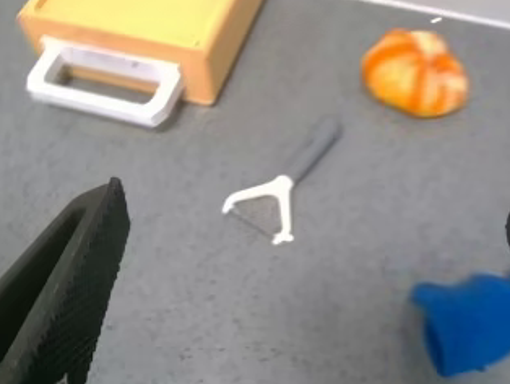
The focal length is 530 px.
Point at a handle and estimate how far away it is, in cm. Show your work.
Location: (62, 52)
Edge pixels: (97, 115), (113, 50)
Apparent span = sqrt((113 - 97)^2 + (115 - 50)^2) = 67 px
True span ≈ 6.6 cm
Distance from the camera = focal length * true span / apparent span = 530 * 6.6 / 67 = 52.2 cm
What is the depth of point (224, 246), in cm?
47.1
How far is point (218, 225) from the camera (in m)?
0.481
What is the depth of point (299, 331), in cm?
43.3
